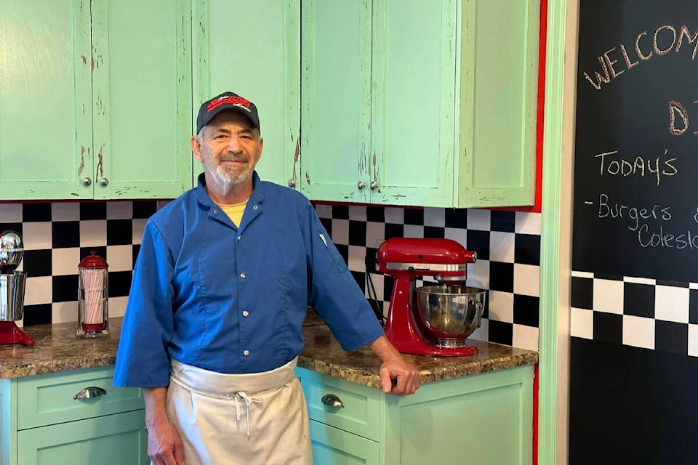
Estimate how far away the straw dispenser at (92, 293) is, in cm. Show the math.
Endpoints: (93, 251), (92, 337)
Actual span ≈ 29.2 cm
Apparent span = sqrt((93 - 92)^2 + (337 - 251)^2) = 86 px
Focal length ≈ 860 px
Distance from the camera = focal length * actual span / apparent span = 860 * 29.2 / 86 = 292.0 cm
